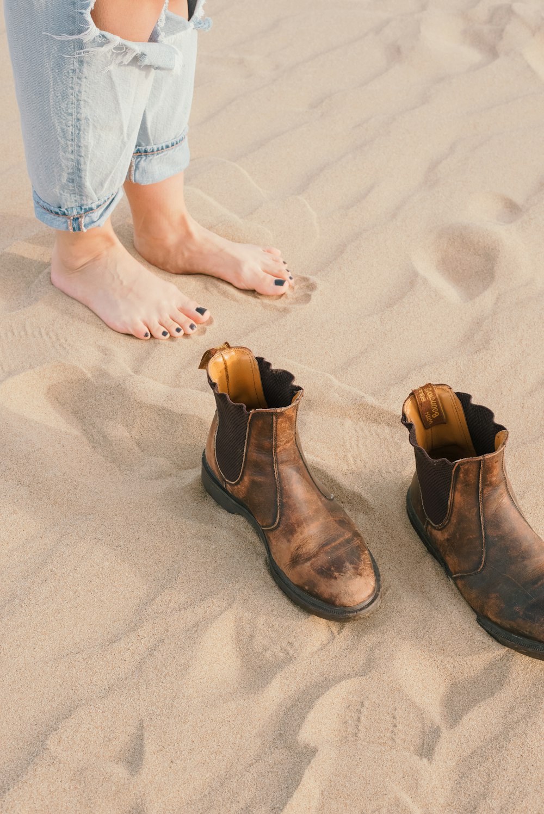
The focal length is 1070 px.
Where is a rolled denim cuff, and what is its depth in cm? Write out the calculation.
Position in the image: (75, 213)
Edge pixels: (36, 216), (114, 208)
Size in pixels = √((114 - 36)² + (216 - 208)²) = 78 px
Real size ≈ 9.4 cm
Depth = focal length × real size / size in pixels = 1070 × 9.4 / 78 = 128.9 cm
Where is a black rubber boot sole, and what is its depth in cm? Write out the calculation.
Position in the image: (277, 570)
Edge pixels: (202, 480), (350, 619)
Size in pixels = √((350 - 202)² + (619 - 480)²) = 203 px
Real size ≈ 21.0 cm
Depth = focal length × real size / size in pixels = 1070 × 21.0 / 203 = 110.7 cm
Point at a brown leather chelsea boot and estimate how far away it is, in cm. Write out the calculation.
Position in the image: (281, 489)
Edge pixels: (212, 350), (347, 619)
Size in pixels = √((347 - 212)² + (619 - 350)²) = 301 px
Real size ≈ 31.9 cm
Depth = focal length × real size / size in pixels = 1070 × 31.9 / 301 = 113.4 cm
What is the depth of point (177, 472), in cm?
124.5
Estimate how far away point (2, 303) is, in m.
1.435
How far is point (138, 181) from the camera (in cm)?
140.1
